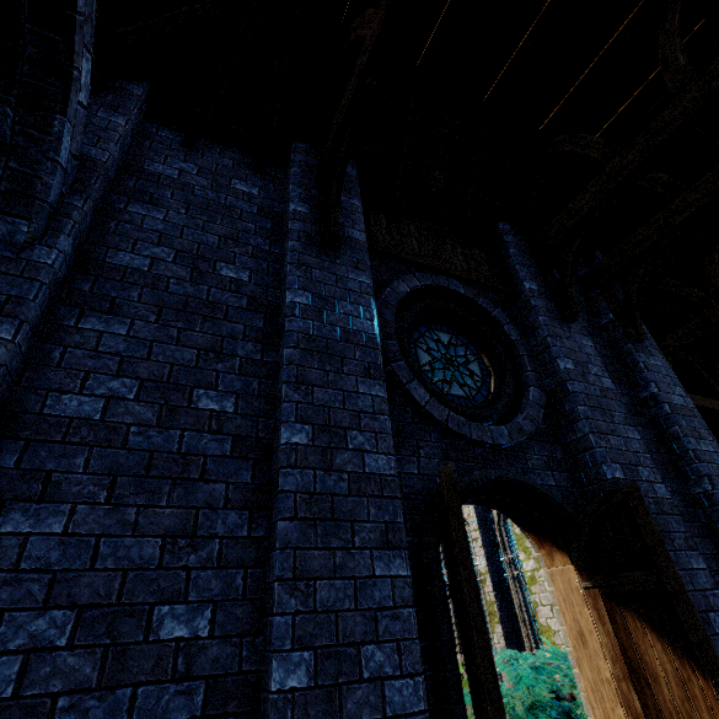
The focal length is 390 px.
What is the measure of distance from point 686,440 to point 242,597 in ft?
20.8

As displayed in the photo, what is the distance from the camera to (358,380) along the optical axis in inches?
147

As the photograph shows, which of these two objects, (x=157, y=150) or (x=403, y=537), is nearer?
(x=403, y=537)

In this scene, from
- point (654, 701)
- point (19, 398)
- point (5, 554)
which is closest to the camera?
point (5, 554)

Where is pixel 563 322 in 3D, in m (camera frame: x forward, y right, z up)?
(6.11, 3.11, 0.57)

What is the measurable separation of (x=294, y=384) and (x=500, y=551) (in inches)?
454

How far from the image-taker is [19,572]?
2.24 m

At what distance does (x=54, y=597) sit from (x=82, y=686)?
0.49 metres

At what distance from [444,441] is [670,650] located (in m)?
2.55

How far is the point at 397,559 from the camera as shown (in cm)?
298

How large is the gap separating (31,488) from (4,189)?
2298 millimetres

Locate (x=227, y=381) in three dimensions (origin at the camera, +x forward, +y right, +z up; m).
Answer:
(3.45, -1.17, -0.19)

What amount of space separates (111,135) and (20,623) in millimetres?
4336

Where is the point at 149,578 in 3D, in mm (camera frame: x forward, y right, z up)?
(2493, -1346, -1395)

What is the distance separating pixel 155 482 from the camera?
9.15ft

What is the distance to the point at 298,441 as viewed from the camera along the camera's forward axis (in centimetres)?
313

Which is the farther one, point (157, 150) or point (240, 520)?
point (157, 150)

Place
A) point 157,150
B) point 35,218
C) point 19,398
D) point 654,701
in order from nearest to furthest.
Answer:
1. point 19,398
2. point 35,218
3. point 654,701
4. point 157,150

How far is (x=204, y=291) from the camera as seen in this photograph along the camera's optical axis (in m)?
3.85

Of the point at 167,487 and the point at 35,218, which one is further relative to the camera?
the point at 35,218

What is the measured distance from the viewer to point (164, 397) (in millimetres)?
3131

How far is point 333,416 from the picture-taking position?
3404mm

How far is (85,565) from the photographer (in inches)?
93.9
